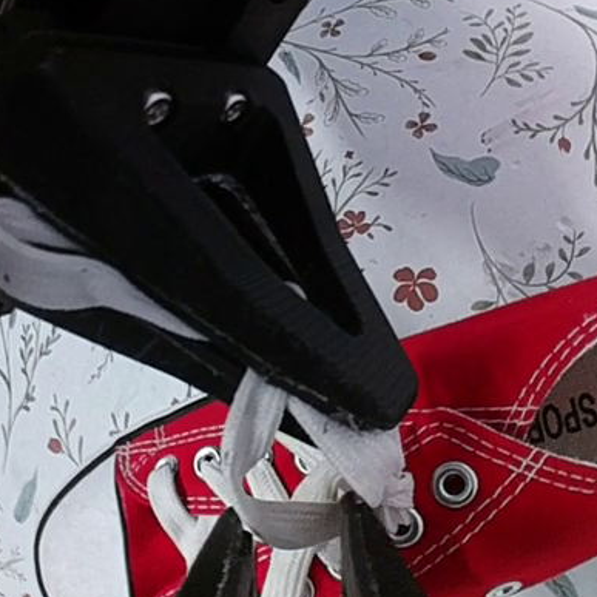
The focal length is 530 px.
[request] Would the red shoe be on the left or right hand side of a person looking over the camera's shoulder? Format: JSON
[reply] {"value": "right"}
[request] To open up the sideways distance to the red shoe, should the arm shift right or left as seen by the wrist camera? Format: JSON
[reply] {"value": "left"}
